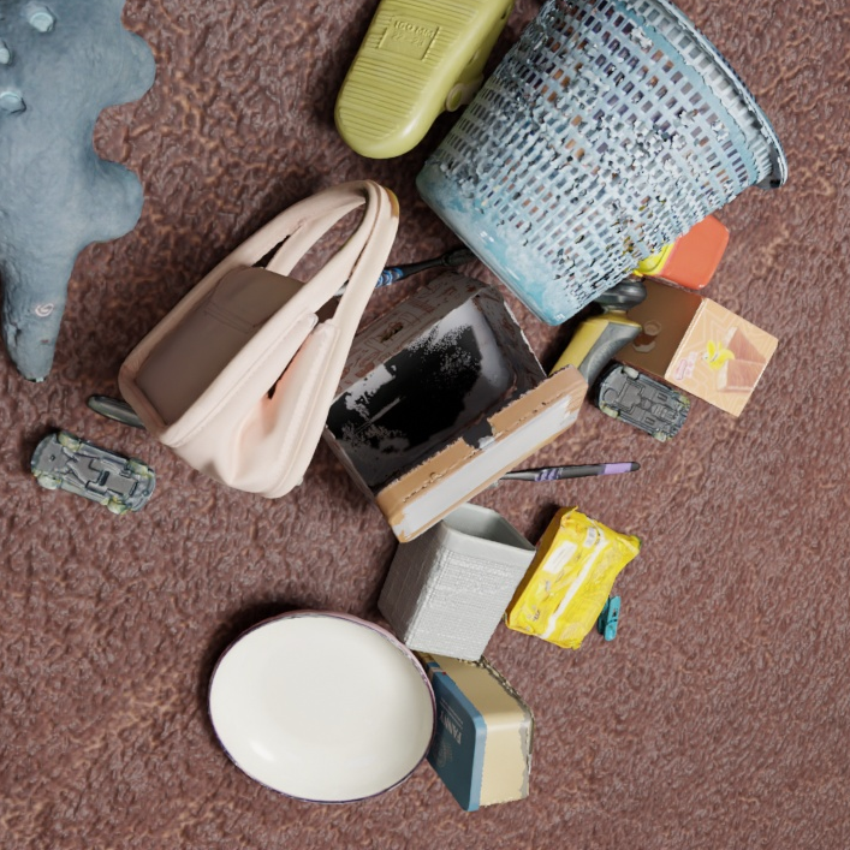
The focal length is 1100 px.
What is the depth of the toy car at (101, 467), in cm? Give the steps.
Edge pixels: (34, 449), (151, 496)
Actual size ≈ 9.4 cm
Size in the image = √((151 - 34)² + (496 - 449)²) = 126 px
Distance = focal length · actual size / size in the image = 1100 · 9.4 / 126 = 82.1 cm
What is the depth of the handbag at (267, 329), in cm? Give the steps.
Edge pixels: (351, 180), (235, 489)
Actual size ≈ 22.9 cm
Size in the image = √((351 - 235)² + (489 - 180)²) = 330 px
Distance = focal length · actual size / size in the image = 1100 · 22.9 / 330 = 76.3 cm
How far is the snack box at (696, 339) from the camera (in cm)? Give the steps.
Edge pixels: (627, 312), (761, 377)
Actual size ≈ 13.1 cm
Size in the image = √((761 - 627)² + (377 - 312)²) = 149 px
Distance = focal length · actual size / size in the image = 1100 · 13.1 / 149 = 96.7 cm
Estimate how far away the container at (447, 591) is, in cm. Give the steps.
Edge pixels: (488, 508), (413, 650)
Actual size ≈ 13.8 cm
Size in the image = √((488 - 413)² + (650 - 508)²) = 161 px
Distance = focal length · actual size / size in the image = 1100 · 13.8 / 161 = 94.3 cm
